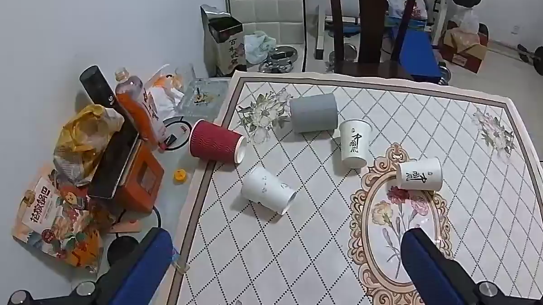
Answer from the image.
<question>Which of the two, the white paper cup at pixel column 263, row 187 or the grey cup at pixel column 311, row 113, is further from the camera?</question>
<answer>the grey cup</answer>
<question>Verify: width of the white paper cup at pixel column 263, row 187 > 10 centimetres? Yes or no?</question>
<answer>no</answer>
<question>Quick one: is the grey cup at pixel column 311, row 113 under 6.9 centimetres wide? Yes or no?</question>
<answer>no</answer>
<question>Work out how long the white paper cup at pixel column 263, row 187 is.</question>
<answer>10.1 centimetres</answer>
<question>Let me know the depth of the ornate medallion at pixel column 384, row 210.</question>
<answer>52.8 centimetres</answer>
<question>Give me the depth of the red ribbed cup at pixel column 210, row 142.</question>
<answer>57.9 centimetres</answer>
